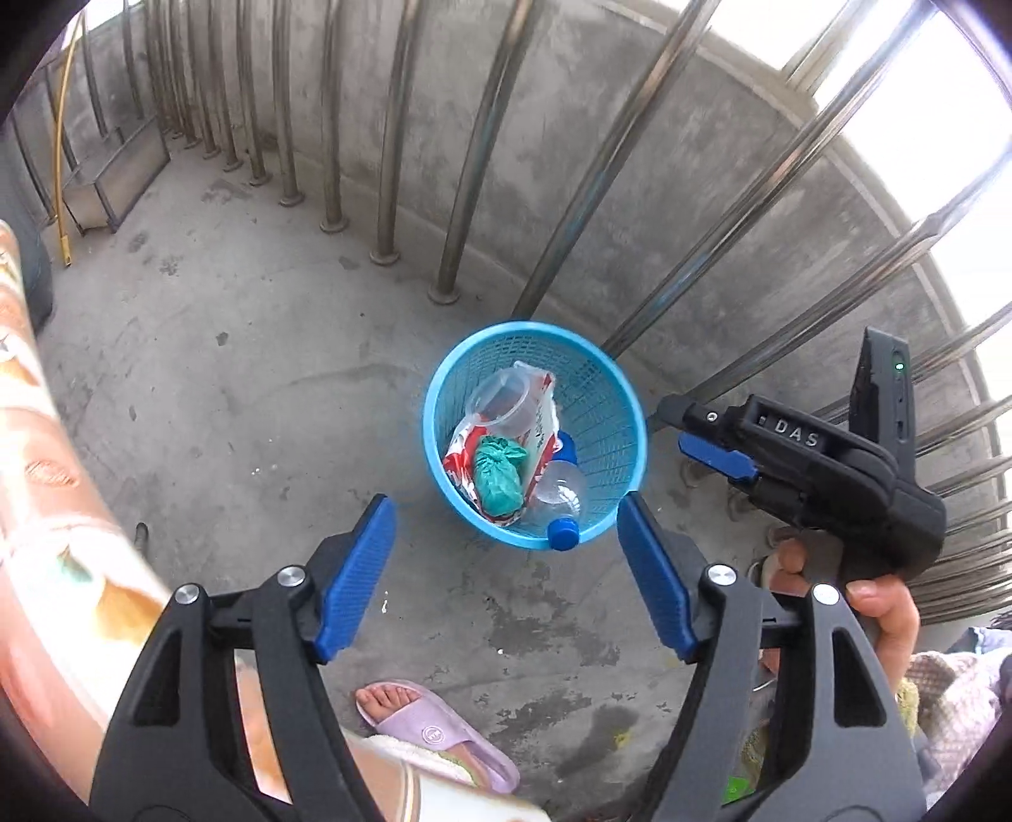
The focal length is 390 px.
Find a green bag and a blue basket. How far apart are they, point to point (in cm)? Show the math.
Green bag: at (500, 458), depth ≈ 41.8 cm
Blue basket: at (595, 398), depth ≈ 50.0 cm
Offset across the image ≈ 14.0 cm
Depth offset = 50.0 - 41.8 = 8.2 cm
Straight-line distance = √(offset across the image² + depth offset²) = √(14.0² + 8.2²) = 16.2 cm
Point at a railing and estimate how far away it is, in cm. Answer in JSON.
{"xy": [613, 149], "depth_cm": 32.9}
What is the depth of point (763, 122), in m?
0.300
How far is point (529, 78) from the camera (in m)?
0.412
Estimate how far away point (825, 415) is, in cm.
42.2
